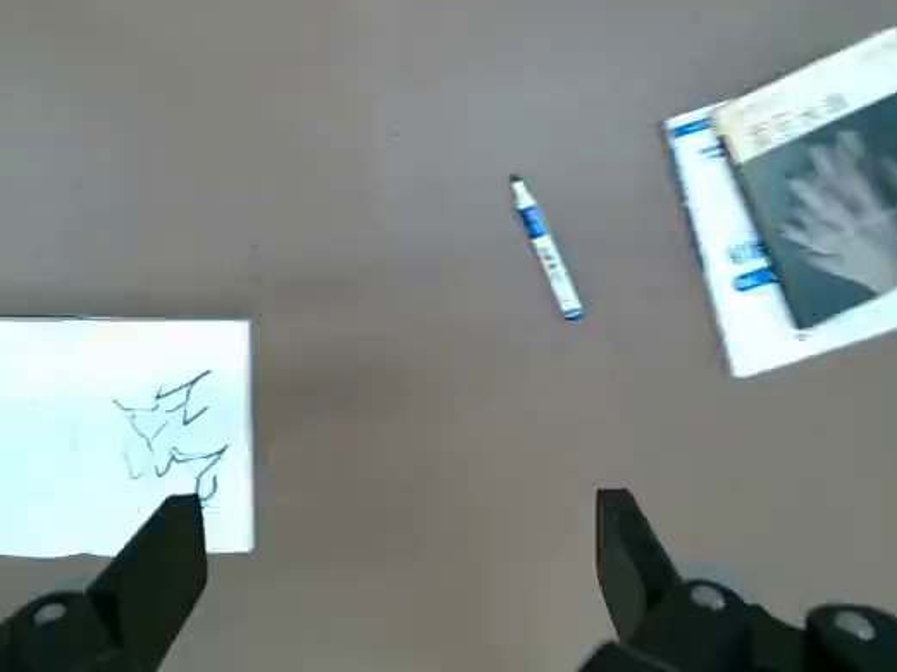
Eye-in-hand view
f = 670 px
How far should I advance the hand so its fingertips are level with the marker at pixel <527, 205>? 42.7 cm.
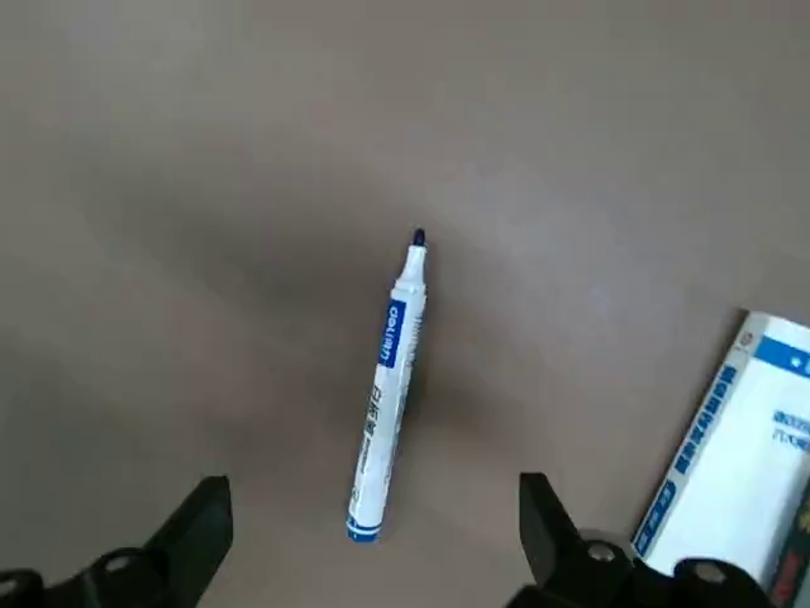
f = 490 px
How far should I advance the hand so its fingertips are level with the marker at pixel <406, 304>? 5.0 cm.
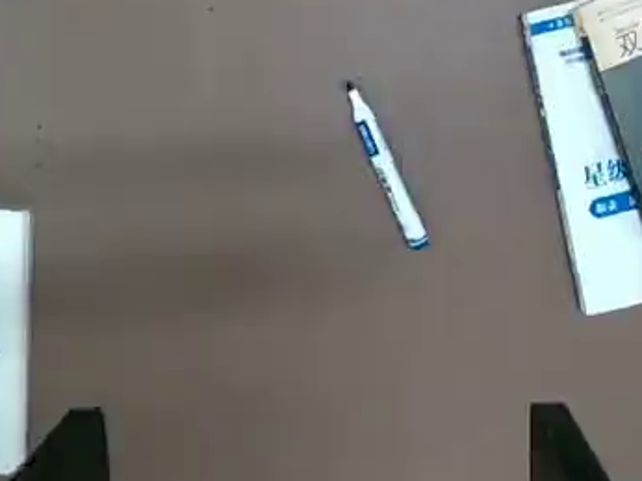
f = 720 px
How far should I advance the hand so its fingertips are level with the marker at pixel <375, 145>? 38.5 cm.
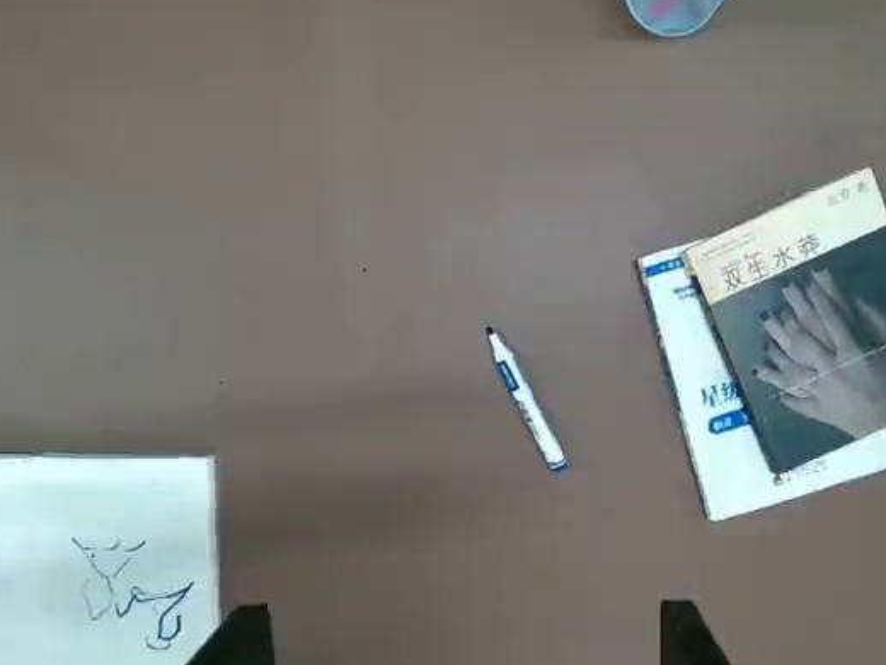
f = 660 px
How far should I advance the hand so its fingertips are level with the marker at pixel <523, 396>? 40.5 cm.
